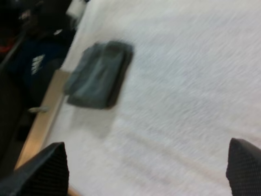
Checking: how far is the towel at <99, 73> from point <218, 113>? 287 millimetres
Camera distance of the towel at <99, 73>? 575 millimetres
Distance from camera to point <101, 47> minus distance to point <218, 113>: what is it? 200 millimetres
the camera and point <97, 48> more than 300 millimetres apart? yep
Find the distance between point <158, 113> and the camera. 479 millimetres
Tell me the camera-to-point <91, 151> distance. 564 millimetres
